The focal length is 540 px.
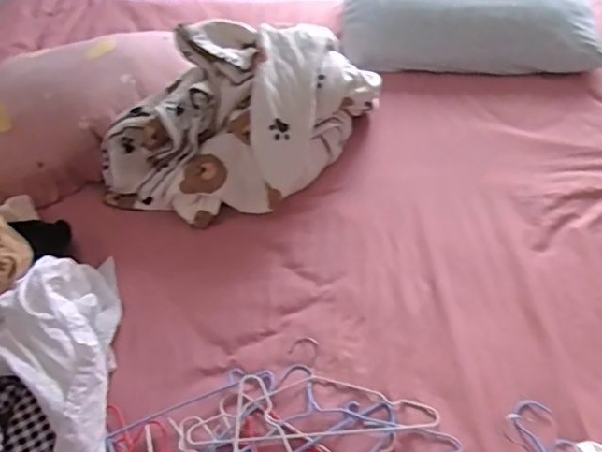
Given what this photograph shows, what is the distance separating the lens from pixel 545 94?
134.6cm

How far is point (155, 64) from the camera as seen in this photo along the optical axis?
4.399 feet

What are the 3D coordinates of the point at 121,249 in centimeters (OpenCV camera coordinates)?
(-37.6, 5.4, 119.3)

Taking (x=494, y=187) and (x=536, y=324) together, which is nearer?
(x=536, y=324)

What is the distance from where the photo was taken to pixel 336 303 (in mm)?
1020

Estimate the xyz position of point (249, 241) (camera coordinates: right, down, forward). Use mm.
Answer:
(-102, 36, 1128)

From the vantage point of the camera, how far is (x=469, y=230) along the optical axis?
109.5cm

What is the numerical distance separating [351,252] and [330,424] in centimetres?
35.8

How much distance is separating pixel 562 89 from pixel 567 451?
0.933 metres

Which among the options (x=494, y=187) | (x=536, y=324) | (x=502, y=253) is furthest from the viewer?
(x=494, y=187)

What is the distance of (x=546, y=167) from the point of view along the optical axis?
1.177 metres

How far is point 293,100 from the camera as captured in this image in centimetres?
110.1

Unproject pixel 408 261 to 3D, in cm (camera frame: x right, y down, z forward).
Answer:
(21.9, 7.2, 105.8)

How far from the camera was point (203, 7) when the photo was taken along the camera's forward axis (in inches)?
70.69

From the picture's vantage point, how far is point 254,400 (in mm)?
888

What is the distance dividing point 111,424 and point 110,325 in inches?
7.18

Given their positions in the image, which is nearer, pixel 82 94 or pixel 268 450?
pixel 268 450

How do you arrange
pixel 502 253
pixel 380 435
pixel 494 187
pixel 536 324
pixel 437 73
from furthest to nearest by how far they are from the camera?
pixel 437 73 > pixel 494 187 > pixel 502 253 > pixel 536 324 > pixel 380 435

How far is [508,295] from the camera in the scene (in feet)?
3.236

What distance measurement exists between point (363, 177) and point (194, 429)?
64.4cm

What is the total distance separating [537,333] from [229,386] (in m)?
0.555

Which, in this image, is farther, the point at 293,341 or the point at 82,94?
the point at 82,94

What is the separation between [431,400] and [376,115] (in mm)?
739
